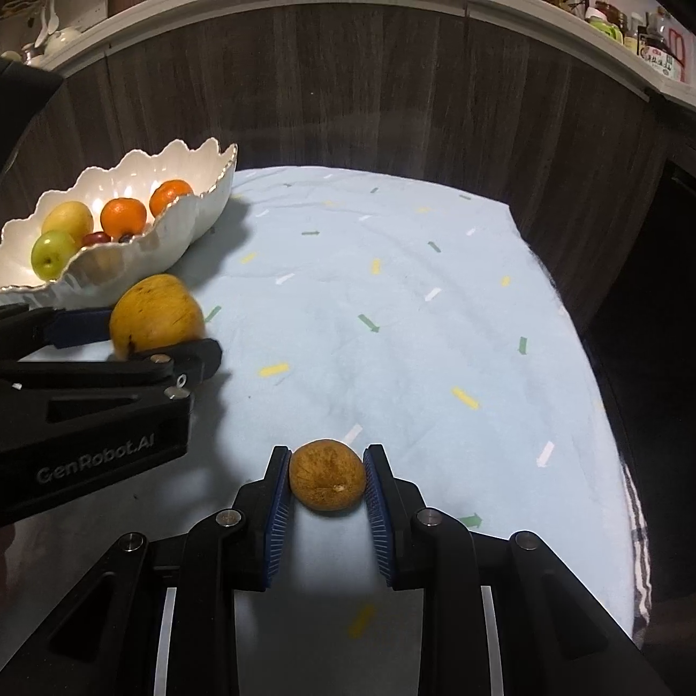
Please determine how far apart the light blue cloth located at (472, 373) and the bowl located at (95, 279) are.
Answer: 21.5 centimetres.
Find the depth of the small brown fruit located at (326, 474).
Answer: 10.5 centimetres.
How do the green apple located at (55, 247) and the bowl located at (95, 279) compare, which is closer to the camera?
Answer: The bowl.
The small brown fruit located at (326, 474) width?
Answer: 2.6 centimetres.
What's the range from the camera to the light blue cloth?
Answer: 16.0 centimetres.
